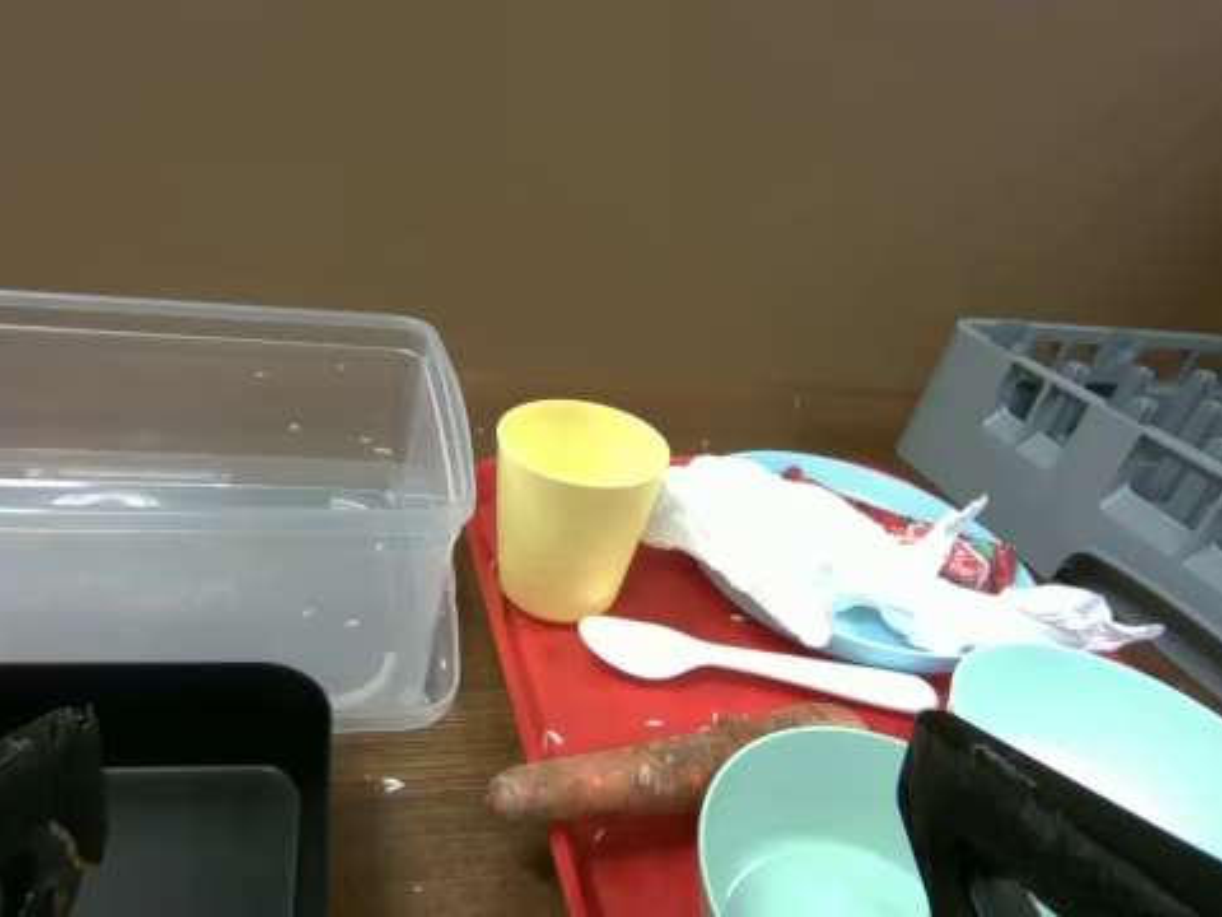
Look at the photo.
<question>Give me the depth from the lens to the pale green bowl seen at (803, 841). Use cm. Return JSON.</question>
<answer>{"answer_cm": 27.9}</answer>
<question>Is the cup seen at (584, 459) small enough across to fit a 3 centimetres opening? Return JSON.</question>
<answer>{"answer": false}</answer>
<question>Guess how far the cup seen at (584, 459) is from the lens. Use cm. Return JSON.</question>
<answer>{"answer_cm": 39.6}</answer>
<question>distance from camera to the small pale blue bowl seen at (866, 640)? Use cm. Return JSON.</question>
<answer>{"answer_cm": 39.2}</answer>
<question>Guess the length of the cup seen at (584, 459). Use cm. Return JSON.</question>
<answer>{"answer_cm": 9.8}</answer>
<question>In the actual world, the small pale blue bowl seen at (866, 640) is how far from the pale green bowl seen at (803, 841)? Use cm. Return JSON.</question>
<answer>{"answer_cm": 14.0}</answer>
